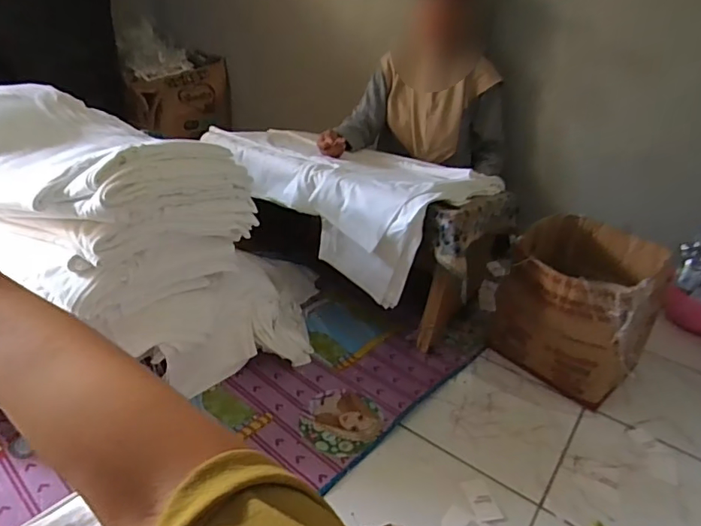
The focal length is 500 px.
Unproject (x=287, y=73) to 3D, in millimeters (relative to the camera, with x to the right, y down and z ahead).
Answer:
(-281, -843, 2239)

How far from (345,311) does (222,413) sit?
439 mm

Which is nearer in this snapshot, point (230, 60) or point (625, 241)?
point (625, 241)

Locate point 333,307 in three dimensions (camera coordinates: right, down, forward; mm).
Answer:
(-44, 117, 1318)

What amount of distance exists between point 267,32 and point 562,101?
4.347 ft

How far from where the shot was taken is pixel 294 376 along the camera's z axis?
1.075 m

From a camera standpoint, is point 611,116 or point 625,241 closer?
point 625,241

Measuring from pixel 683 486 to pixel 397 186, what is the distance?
2.560ft

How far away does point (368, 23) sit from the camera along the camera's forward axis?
1.886 metres

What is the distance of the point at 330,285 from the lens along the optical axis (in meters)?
1.442

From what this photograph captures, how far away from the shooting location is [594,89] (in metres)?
1.512

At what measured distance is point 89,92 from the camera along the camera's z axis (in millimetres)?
2039

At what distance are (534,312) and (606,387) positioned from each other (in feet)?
0.698

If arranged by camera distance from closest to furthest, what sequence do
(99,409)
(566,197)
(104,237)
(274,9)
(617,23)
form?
1. (99,409)
2. (104,237)
3. (617,23)
4. (566,197)
5. (274,9)

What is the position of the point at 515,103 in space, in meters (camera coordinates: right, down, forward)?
(0.587, -0.567, 1.780)

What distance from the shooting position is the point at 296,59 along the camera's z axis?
2.191 meters

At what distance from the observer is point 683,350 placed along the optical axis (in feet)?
4.409

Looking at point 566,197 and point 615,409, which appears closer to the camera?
point 615,409

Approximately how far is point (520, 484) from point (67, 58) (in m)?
2.105

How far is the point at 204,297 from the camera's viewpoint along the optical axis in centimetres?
98.4

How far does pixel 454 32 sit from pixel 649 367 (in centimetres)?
102.2

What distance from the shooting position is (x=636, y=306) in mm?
955

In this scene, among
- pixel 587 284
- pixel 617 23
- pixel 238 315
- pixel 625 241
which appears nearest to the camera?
pixel 587 284
